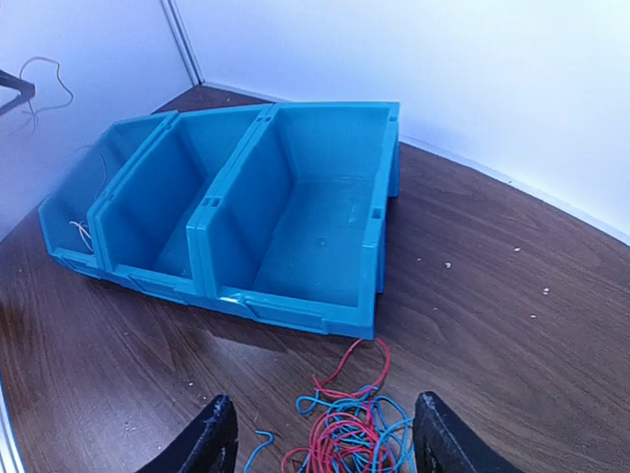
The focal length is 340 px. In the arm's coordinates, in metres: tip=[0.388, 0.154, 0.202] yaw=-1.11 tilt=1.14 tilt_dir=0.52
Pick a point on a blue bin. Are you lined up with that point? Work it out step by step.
Blue bin: at (289, 236)
Spot straight below the gripper: (356, 452)
Error right in the picture ≈ -0.064 m
Error up in the picture ≈ 0.238 m
Picture right, in the arm's axes = (cos(yaw), sin(yaw)) = (cos(-1.11), sin(-1.11)) = (0.445, -0.896)
Picture up, in the arm's axes = (-sin(yaw), cos(yaw)) = (0.896, 0.445)
Move = error right * picture right + error up * picture up = -0.064 * (0.445, -0.896) + 0.238 * (0.896, 0.445) = (0.185, 0.163) m
New position = tip + move = (0.388, 0.154) + (0.185, 0.163) = (0.573, 0.317) m
Length of the move = sqrt(0.185^2 + 0.163^2) = 0.247 m
Lined up (within 0.02 m)? 0.247 >= 0.02, so no
